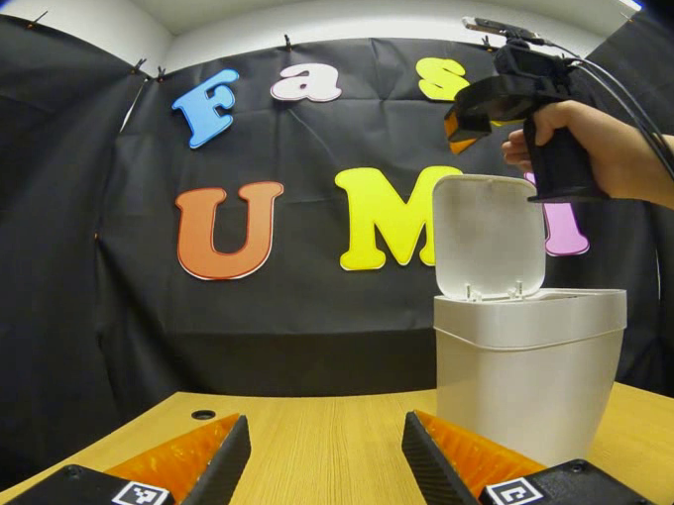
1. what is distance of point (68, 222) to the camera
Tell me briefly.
Looking through the camera, point (68, 222) is about 587 millimetres away.
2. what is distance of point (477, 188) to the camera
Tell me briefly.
Looking through the camera, point (477, 188) is about 396 millimetres away.
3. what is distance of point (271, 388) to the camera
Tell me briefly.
Looking through the camera, point (271, 388) is about 680 millimetres away.
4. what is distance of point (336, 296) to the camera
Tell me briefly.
Looking through the camera, point (336, 296) is about 725 millimetres away.
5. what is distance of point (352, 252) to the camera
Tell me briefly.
Looking through the camera, point (352, 252) is about 743 millimetres away.
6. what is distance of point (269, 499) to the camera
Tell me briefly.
Looking through the camera, point (269, 499) is about 269 millimetres away.
